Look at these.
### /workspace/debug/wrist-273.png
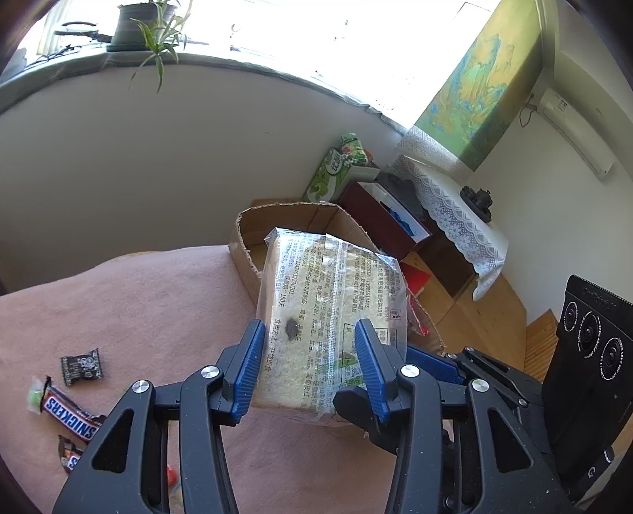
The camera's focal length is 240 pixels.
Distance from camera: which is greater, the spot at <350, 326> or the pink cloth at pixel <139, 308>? The pink cloth at pixel <139, 308>.
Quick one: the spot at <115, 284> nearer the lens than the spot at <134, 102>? Yes.
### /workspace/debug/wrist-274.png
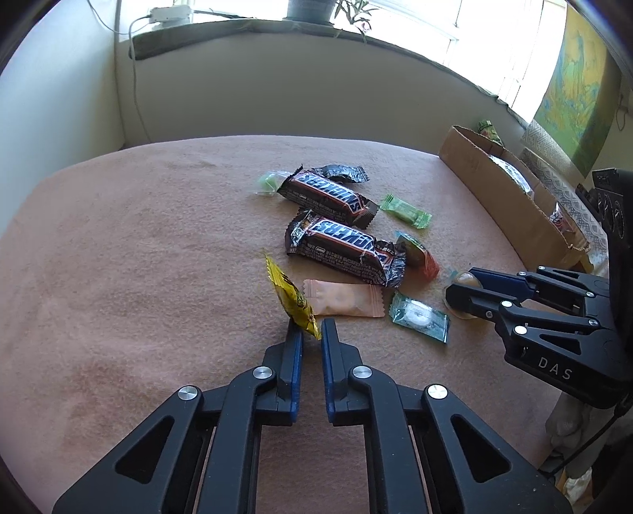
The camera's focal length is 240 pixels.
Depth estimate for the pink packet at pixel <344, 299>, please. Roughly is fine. Around 14 cm.
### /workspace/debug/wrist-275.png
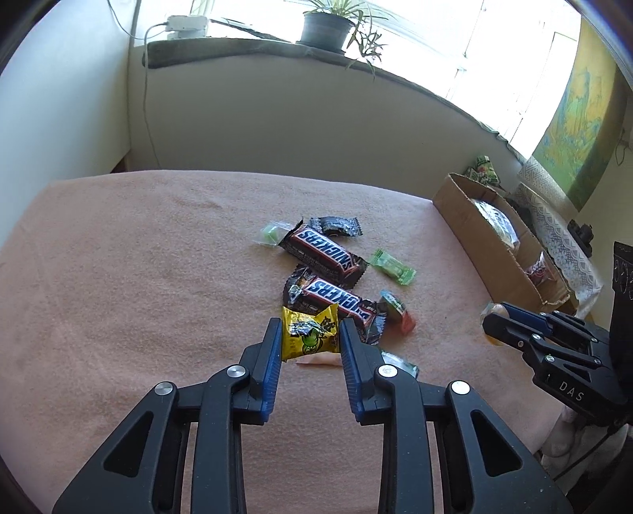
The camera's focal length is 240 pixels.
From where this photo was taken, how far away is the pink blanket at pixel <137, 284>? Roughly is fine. Around 16 cm.
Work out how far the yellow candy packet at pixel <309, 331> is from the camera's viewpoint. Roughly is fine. Around 11 cm.
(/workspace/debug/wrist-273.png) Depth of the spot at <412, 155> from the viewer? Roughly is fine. Around 103 cm.
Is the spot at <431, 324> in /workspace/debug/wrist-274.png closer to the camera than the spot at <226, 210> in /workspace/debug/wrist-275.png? Yes.
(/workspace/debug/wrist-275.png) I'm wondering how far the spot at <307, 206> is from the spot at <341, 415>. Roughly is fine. Around 21 cm.
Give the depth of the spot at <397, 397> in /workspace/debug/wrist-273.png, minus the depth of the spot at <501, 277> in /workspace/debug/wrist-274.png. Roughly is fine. -7 cm.
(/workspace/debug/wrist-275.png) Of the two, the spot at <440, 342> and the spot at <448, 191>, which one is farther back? The spot at <448, 191>.
